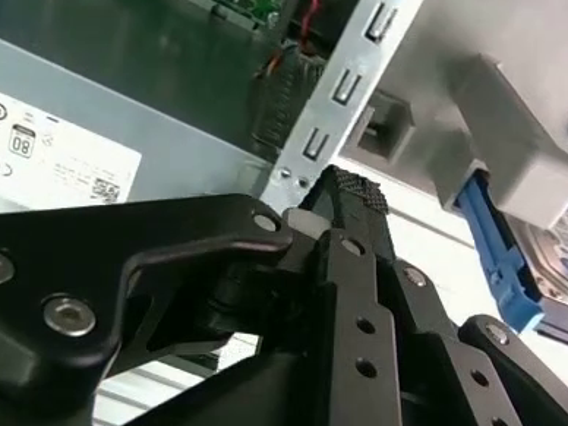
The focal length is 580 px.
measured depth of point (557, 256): 27.5 cm
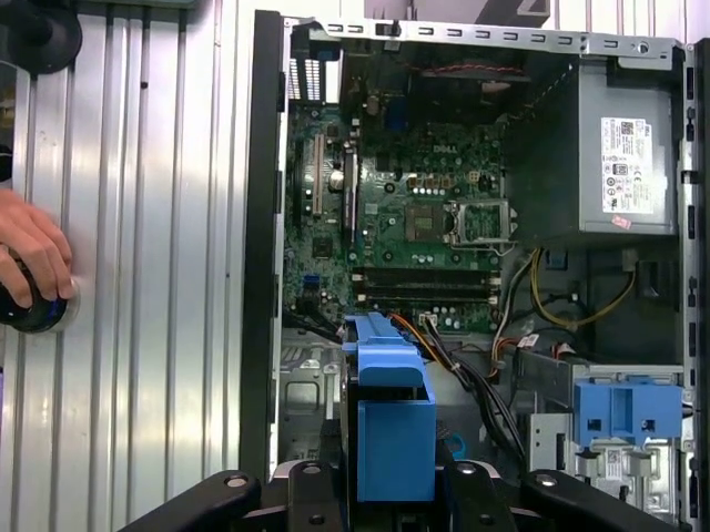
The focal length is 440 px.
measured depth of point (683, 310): 33.9 cm
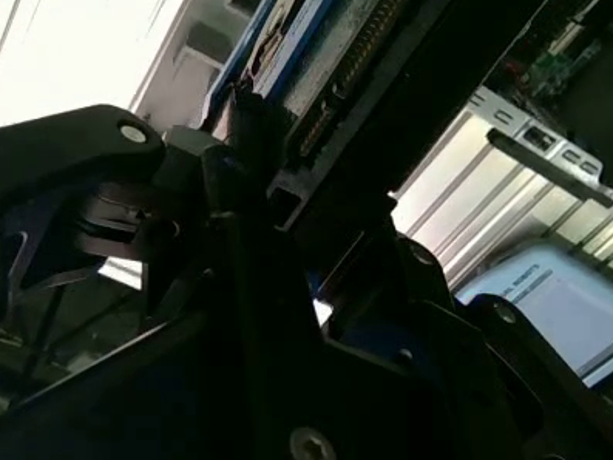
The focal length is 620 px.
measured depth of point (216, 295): 8.6 cm
